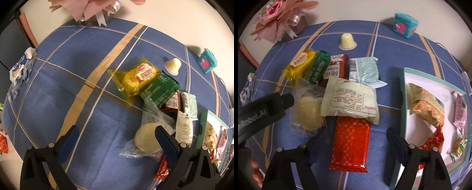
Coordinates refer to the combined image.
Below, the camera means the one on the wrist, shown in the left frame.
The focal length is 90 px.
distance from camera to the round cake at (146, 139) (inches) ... 4.9
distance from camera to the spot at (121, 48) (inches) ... 8.8
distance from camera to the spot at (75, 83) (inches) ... 7.2
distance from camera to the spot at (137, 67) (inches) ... 5.8
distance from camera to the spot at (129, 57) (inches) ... 8.4
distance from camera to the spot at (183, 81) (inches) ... 7.9
